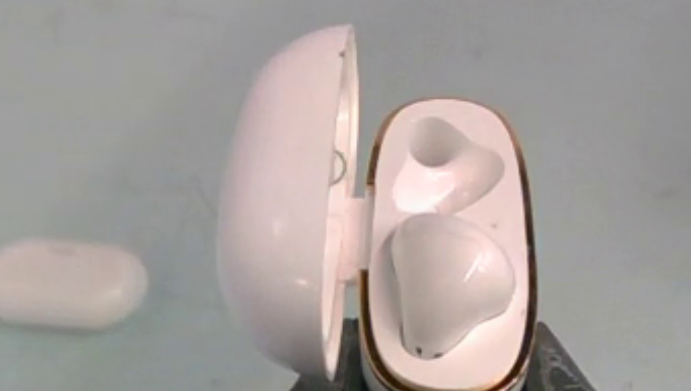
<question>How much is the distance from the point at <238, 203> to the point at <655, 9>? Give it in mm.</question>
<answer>497</answer>
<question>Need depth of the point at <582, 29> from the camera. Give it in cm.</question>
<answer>52.5</answer>
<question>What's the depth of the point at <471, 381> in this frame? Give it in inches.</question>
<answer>4.0</answer>
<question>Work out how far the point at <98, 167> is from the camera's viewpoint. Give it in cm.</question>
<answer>45.4</answer>
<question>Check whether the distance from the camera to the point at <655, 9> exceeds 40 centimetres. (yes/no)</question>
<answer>Yes.</answer>
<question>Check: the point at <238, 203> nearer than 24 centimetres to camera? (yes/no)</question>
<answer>Yes.</answer>
